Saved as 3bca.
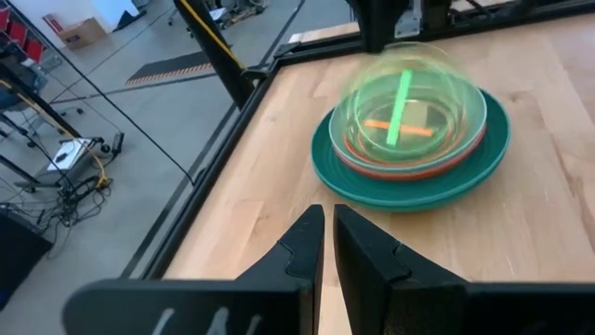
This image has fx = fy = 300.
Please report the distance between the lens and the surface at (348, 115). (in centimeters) About 45.1 centimeters.
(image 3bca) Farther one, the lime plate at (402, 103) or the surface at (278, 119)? The surface at (278, 119).
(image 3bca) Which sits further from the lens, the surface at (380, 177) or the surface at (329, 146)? The surface at (329, 146).
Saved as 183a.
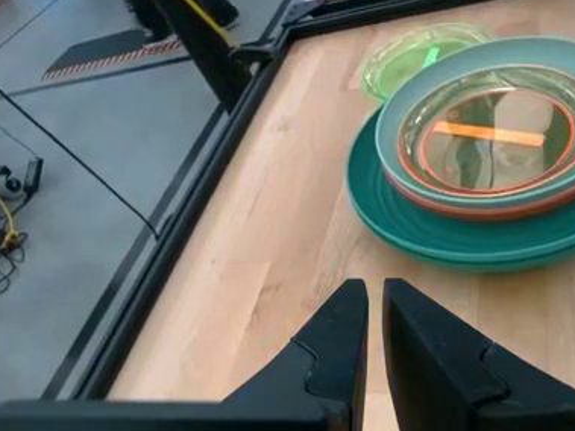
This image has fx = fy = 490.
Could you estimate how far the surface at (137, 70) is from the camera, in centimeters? About 365.4 centimeters.
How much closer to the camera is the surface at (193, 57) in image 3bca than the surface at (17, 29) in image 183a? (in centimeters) 165.3 centimeters.
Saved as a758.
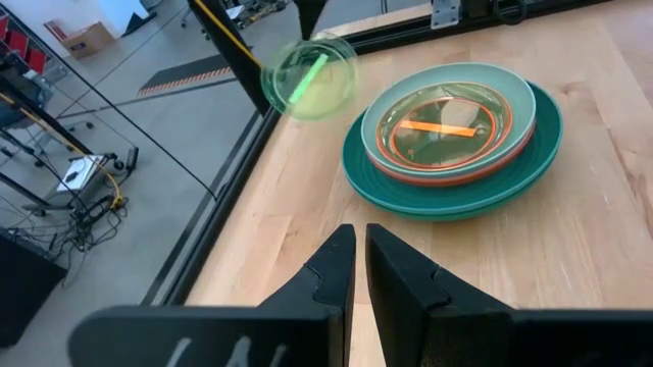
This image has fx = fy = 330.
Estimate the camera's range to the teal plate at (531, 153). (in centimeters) About 34.2 centimeters.
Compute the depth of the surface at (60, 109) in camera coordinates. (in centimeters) About 440.0 centimeters.
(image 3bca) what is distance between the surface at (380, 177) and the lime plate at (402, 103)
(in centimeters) About 13.9 centimeters.
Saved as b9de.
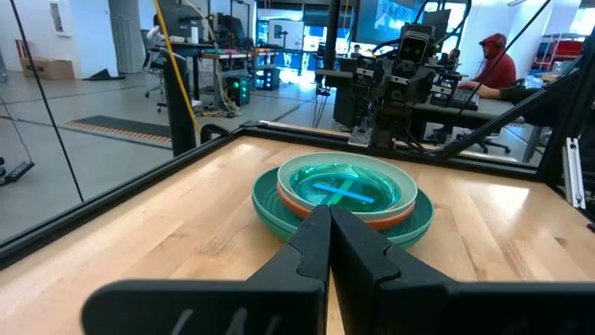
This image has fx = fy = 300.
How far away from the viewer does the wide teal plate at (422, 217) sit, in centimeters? About 38.8 centimeters.
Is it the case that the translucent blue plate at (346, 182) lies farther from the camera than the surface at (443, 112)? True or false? False.
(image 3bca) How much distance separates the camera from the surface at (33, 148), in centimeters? About 320.3 centimeters.
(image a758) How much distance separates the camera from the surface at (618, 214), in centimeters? About 31.3 centimeters.
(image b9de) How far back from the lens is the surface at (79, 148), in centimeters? About 301.7 centimeters.
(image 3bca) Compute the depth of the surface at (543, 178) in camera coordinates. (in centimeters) About 34.8 centimeters.
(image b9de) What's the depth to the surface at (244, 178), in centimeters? About 57.3 centimeters.
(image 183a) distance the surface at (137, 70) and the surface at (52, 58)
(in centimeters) About 144.9 centimeters.
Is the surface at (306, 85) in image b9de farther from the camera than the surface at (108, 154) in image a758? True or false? True.
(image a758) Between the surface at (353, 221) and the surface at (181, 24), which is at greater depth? The surface at (181, 24).
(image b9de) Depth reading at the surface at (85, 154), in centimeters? About 288.3 centimeters.
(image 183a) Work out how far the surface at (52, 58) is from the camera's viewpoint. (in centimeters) About 460.6 centimeters.
